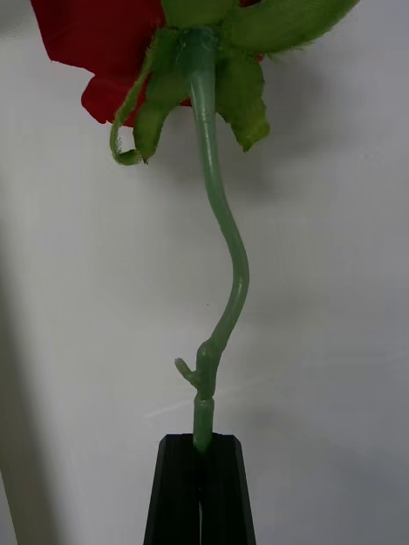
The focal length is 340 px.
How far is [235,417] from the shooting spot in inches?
6.07

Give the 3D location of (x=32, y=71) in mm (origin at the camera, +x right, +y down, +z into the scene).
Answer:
(-71, -83, 140)

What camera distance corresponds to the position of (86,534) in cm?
16.9

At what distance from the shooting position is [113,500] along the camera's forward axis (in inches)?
6.49

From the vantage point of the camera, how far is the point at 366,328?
0.145m

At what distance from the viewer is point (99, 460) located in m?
0.162

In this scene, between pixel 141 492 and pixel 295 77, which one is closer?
pixel 295 77

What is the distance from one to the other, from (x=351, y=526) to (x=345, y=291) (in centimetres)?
11.2

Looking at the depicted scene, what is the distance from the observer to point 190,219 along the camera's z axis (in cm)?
14.4

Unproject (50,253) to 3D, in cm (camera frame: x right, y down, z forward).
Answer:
(-6.8, -0.9, 15.0)

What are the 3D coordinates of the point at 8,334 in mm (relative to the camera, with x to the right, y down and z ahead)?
(-91, 29, 157)

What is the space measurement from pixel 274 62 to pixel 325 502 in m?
0.193

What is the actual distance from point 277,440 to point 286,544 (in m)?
0.054

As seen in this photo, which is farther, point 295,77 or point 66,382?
point 66,382

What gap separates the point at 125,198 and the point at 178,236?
0.028 metres

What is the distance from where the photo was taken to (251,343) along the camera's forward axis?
0.489ft

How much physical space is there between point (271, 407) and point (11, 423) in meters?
0.124

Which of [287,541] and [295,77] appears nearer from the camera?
[295,77]

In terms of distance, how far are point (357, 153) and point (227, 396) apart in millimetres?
116

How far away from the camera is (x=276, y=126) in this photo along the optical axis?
0.448 feet

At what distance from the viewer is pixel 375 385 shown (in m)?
0.148
